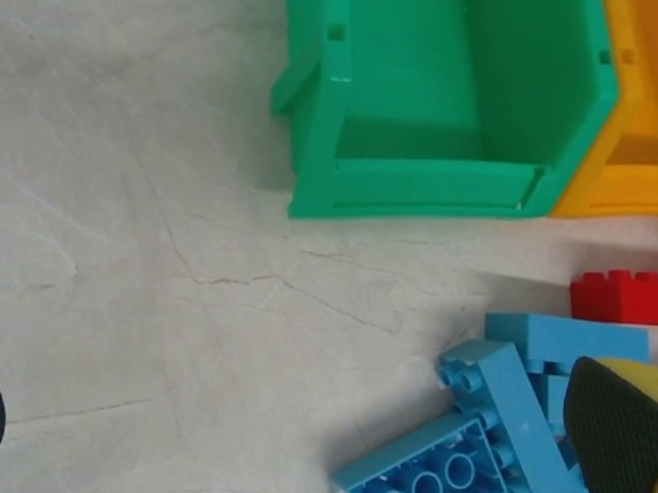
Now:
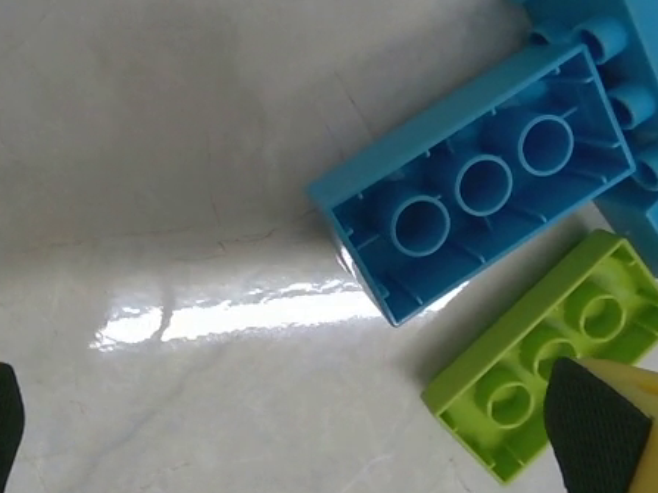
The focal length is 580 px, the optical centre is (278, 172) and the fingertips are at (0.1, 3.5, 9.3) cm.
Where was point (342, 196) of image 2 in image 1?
[352, 485]
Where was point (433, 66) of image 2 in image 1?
[402, 415]
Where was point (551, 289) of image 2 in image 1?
out of view
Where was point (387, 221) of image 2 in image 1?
out of view
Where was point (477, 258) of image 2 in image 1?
out of view
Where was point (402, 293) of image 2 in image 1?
out of view
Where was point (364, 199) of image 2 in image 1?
[364, 488]
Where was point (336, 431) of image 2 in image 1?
out of view
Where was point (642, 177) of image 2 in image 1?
out of view
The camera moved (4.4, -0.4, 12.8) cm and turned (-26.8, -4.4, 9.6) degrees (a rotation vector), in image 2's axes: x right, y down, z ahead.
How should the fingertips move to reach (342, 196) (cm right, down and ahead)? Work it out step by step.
Same point in image 1: (352, 485)
Lens distortion: small
Corrected for the turn = (352, 485) rotated by (26.8, 4.4, -9.6) degrees = (412, 173)
Disparity in x = 412 - 342 = 70 px
Pixels from centre = 412 - 278 = 134 px
Depth = (focal length * move right - pixels from centre * move ahead) / disparity = (580 * 4.4 - 134 * 12.8) / 70 = (2552 - 1715.2) / 70 = 836.8 / 70 = 12.0 cm
Right of the camera = (x - centre x) * depth / focal length = (342 - 278) * 12.0 / 580 = 1.3 cm
Down from the camera = (y - centre y) * depth / focal length = (196 - 172) * 12.0 / 580 = 0.5 cm
Offset = (right, down, depth) - fingertips = (1.3, 0.5, 12.0) - (0.1, 3.5, 9.3) = (1.2, -3.0, 2.7) cm
Between the fingers? no
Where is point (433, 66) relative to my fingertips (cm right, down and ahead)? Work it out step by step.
Same point in image 1: (402, 415)
Lens distortion: small
Corrected for the turn = (402, 415) rotated by (26.8, 4.4, -9.6) degrees = (455, 108)
Disparity in y = 108 - 66 = 42 px
Pixels from centre = 108 - 172 = -64 px
Depth = (focal length * move down - pixels from centre * move ahead) / disparity = (580 * (-0.4) - (-64) * 12.8) / 42 = (-232 - (-819.2)) / 42 = 587.2 / 42 = 14.0 cm
Right of the camera = (x - centre x) * depth / focal length = (433 - 278) * 14.0 / 580 = 3.7 cm
Down from the camera = (y - centre y) * depth / focal length = (66 - 172) * 14.0 / 580 = -2.6 cm
Offset = (right, down, depth) - fingertips = (3.7, -2.6, 14.0) - (0.1, 3.5, 9.3) = (3.6, -6.1, 4.7) cm
Between the fingers? no
